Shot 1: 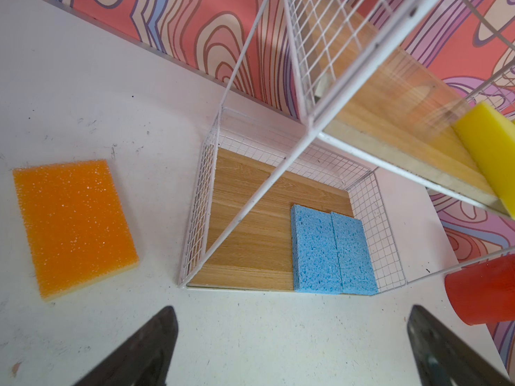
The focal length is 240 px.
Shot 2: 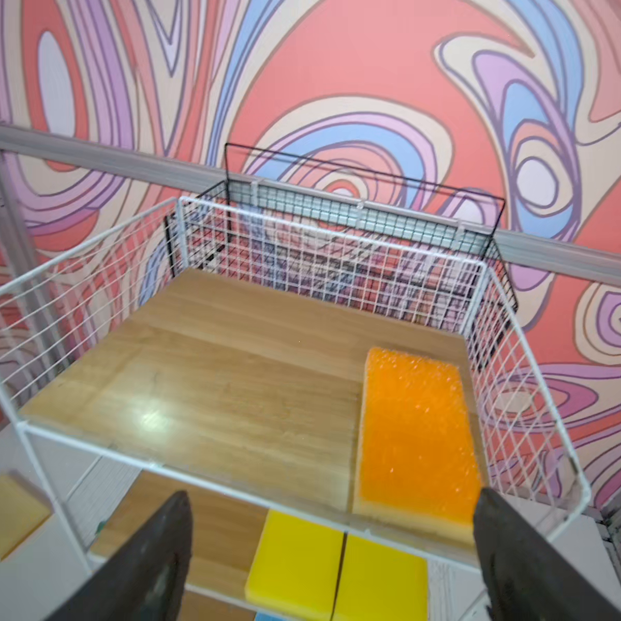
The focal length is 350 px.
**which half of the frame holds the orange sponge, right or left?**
right

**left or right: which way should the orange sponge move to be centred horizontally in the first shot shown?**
right

